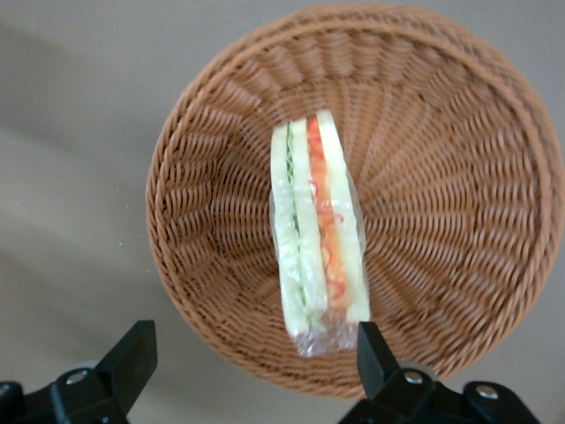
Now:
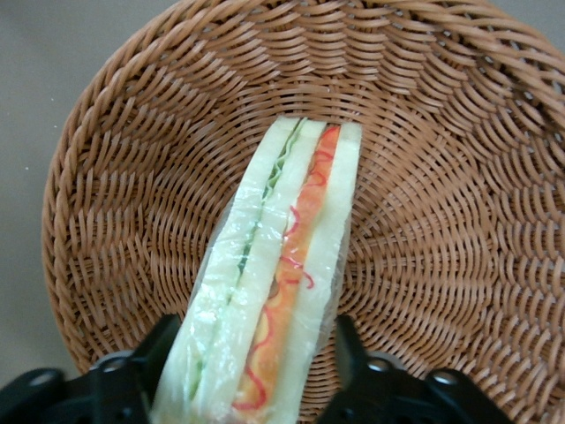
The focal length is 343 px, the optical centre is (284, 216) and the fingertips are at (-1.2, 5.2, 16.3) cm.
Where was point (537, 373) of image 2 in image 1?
[508, 266]
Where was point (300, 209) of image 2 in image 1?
[315, 179]
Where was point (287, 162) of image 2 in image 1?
[294, 155]
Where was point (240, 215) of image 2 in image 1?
[281, 199]
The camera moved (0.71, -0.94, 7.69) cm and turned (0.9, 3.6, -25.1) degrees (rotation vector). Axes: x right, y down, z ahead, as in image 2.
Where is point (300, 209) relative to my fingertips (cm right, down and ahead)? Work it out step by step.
In image 1: (315, 179)
Lens distortion: small, but the parallax is too slight for a reliable depth
Depth ≈ 14.4 cm
Right of the camera = (x - centre x) × depth / focal length = (300 - 284) × 14.4 / 343 = 0.7 cm
Down from the camera = (y - centre y) × depth / focal length = (209 - 216) × 14.4 / 343 = -0.3 cm
From the fingertips = (right, down, depth) - fingertips = (0.7, -0.3, 14.4) - (-1.2, 5.2, 16.3) = (1.9, -5.5, -1.9) cm
Between the fingers? no
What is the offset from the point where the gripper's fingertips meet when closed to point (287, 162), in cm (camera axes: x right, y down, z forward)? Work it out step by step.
In image 1: (294, 155)
Lens distortion: small, but the parallax is too slight for a reliable depth
Depth ≈ 15.8 cm
Right of the camera = (x - centre x) × depth / focal length = (287 - 284) × 15.8 / 343 = 0.1 cm
Down from the camera = (y - centre y) × depth / focal length = (162 - 216) × 15.8 / 343 = -2.5 cm
From the fingertips = (right, down, depth) - fingertips = (0.1, -2.5, 15.8) - (-1.2, 5.2, 16.3) = (1.3, -7.7, -0.5) cm
Between the fingers? no
